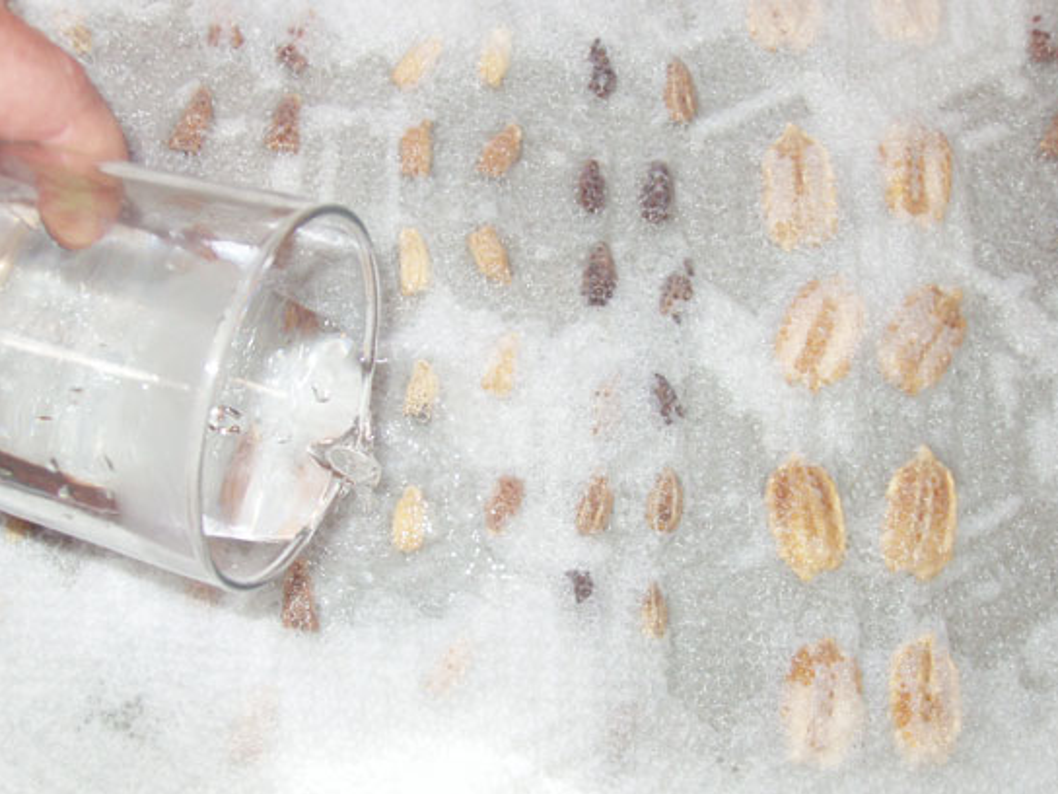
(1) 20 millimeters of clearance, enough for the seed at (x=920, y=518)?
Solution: Yes
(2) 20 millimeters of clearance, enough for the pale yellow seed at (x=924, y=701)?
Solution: Yes
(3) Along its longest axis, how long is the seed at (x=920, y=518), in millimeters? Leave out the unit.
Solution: 15
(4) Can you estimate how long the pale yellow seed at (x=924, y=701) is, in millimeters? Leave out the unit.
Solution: 15
